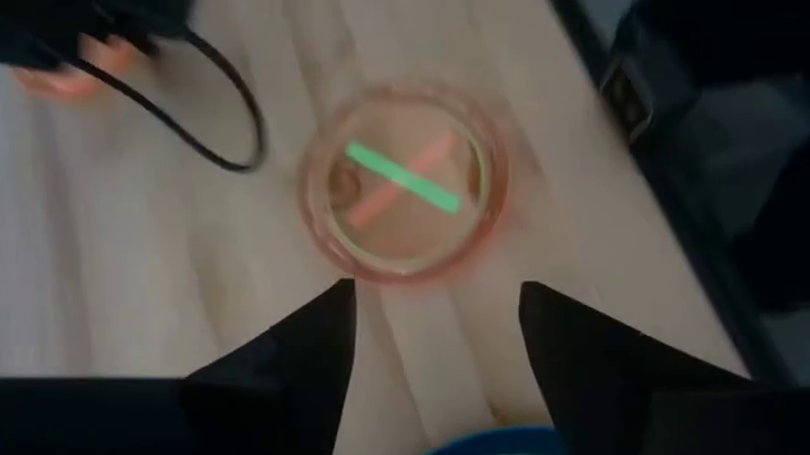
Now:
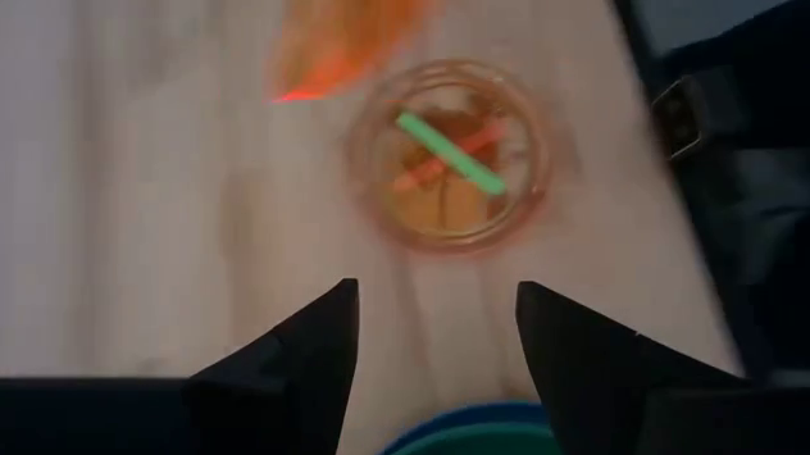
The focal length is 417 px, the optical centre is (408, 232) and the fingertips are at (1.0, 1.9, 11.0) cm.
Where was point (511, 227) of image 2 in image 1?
[475, 241]
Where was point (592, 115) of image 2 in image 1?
[541, 111]
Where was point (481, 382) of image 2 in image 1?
[471, 413]
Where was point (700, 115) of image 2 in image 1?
[642, 92]
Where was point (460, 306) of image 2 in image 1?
[437, 336]
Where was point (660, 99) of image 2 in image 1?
[607, 82]
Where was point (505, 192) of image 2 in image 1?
[463, 206]
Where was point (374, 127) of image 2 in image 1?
[323, 164]
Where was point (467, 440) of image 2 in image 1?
out of view
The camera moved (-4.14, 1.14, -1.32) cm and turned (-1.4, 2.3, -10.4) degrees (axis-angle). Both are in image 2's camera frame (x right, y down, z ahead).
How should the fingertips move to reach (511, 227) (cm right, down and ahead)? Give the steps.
Same point in image 1: (475, 241)
Lens distortion: small
With the camera's turn undone = (475, 241) rotated by (1.4, -2.3, 10.4) degrees = (456, 241)
Disparity in x = 456 - 511 = -55 px
Pixels from centre = 456 - 408 = 48 px
Depth = (focal length * move right - pixels from centre * move ahead) / disparity = (417 * (-4.14) - 48 * (-1.32)) / (-55) = (-1726.38 - (-63.36)) / (-55) = -1663.02 / (-55) = 30.2 cm
Right of the camera = (x - centre x) * depth / focal length = (511 - 408) * 30.2 / 417 = 7.5 cm
Down from the camera = (y - centre y) * depth / focal length = (227 - 232) * 30.2 / 417 = -0.4 cm
From the fingertips = (right, down, depth) - fingertips = (7.5, -0.4, 30.2) - (1.0, 1.9, 11.0) = (6.5, -2.3, 19.2) cm
If I closed now, would that point be between the fingertips? no
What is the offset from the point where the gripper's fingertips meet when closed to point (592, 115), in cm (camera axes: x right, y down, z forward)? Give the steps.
Same point in image 1: (541, 111)
Lens distortion: small
With the camera's turn undone = (541, 111) rotated by (1.4, -2.3, 10.4) degrees = (544, 126)
Disparity in x = 544 - 592 = -48 px
Pixels from centre = 544 - 408 = 136 px
Depth = (focal length * move right - pixels from centre * move ahead) / disparity = (417 * (-4.14) - 136 * (-1.32)) / (-48) = (-1726.38 - (-179.52)) / (-48) = -1546.86 / (-48) = 32.2 cm
Right of the camera ~ 14.4 cm
Down from the camera ~ -9.1 cm
From the fingertips = (right, down, depth) - fingertips = (14.4, -9.1, 32.2) - (1.0, 1.9, 11.0) = (13.4, -11.0, 21.2) cm
If I closed now, would that point be between the fingertips? no
